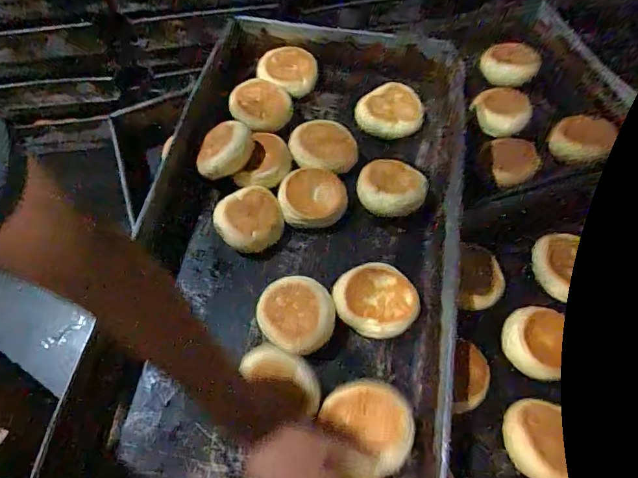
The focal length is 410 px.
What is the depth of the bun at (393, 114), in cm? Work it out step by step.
Edges: (354, 110), (424, 110)
Actual size ≈ 10.3 cm
Apparent size = 424 − 354 = 70 px
Depth = focal length × actual size ÷ apparent size = 410 × 10.3 ÷ 70 = 60.3 cm
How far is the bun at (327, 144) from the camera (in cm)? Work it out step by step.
Edges: (288, 146), (357, 146)
Actual size ≈ 9.7 cm
Apparent size = 357 − 288 = 69 px
Depth = focal length × actual size ÷ apparent size = 410 × 9.7 ÷ 69 = 57.6 cm
